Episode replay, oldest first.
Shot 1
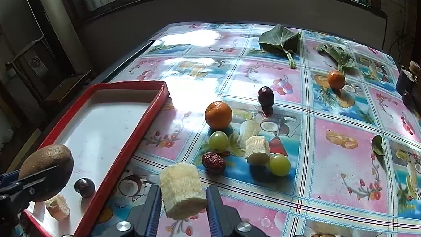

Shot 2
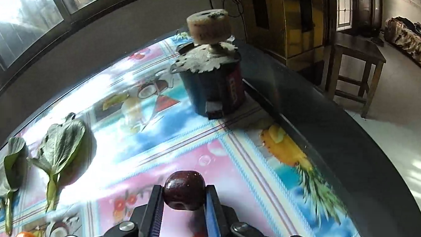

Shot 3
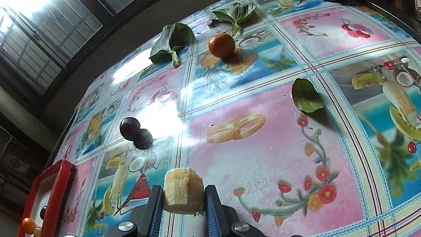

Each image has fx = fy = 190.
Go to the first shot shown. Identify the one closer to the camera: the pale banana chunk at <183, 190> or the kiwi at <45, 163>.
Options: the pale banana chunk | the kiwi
the pale banana chunk
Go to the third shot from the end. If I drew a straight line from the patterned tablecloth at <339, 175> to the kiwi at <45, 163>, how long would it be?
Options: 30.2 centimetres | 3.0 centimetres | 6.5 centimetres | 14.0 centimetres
30.2 centimetres
